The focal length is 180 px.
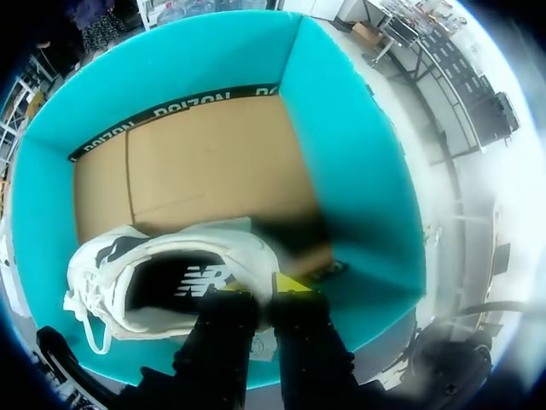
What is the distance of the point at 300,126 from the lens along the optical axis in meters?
0.220

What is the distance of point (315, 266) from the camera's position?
0.229 metres

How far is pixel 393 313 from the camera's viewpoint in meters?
0.087

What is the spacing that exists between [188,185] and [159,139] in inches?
3.44

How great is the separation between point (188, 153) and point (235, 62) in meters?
0.133

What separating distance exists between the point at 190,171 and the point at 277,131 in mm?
130

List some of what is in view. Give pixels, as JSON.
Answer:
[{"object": "shoe", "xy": [119, 256]}]

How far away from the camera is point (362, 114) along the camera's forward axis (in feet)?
0.370

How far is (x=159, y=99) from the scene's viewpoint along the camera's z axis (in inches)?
7.01

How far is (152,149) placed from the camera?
21.0 cm

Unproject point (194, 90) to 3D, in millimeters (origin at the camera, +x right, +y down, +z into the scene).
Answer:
(-98, -154, 190)

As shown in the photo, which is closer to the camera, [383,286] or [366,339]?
[366,339]

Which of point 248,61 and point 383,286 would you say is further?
point 248,61

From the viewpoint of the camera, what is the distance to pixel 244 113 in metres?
0.233

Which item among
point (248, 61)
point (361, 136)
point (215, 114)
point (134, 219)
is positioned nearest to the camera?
point (361, 136)

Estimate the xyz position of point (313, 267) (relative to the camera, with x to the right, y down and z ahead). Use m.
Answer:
(0.062, 0.082, 0.228)

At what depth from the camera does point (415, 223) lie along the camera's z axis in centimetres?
9.2
